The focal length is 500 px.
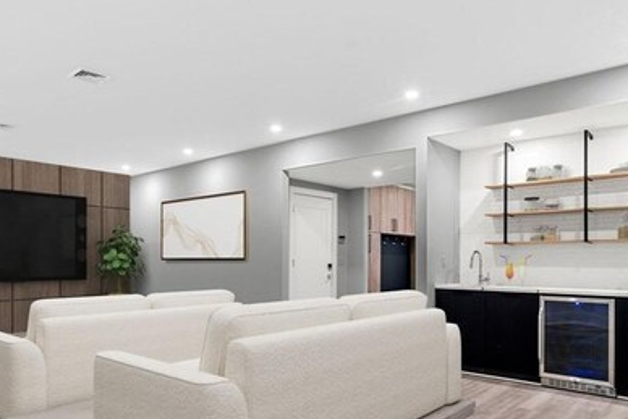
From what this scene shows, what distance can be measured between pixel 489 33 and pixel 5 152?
6.53 metres

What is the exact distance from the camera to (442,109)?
5.04m

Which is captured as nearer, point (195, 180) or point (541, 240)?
point (541, 240)

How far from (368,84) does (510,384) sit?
289cm

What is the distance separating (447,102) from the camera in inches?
194

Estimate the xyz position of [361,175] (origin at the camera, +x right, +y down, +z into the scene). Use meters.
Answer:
(0.66, -0.45, 7.08)

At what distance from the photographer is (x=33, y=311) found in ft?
10.7

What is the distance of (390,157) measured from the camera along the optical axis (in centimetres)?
578

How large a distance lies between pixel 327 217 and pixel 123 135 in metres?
3.25

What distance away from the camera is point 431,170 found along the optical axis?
5088mm

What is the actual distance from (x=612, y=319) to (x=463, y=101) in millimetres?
2293

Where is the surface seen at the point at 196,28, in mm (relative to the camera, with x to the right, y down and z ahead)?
(-781, -1188, 3458)

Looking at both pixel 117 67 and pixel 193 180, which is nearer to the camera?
pixel 117 67

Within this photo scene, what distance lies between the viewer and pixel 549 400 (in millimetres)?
3804

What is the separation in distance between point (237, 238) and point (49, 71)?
3294 mm

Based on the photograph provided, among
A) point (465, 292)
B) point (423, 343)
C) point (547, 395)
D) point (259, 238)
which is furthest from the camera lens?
point (259, 238)

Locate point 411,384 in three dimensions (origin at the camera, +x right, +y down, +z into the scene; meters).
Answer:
(0.57, 1.03, 2.88)

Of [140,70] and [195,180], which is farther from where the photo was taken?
[195,180]

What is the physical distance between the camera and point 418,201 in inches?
201

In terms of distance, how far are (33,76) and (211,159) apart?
130 inches

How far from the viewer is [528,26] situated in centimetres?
341

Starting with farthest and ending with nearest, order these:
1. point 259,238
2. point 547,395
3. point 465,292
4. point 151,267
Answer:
point 151,267
point 259,238
point 465,292
point 547,395

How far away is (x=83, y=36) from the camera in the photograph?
11.7 ft
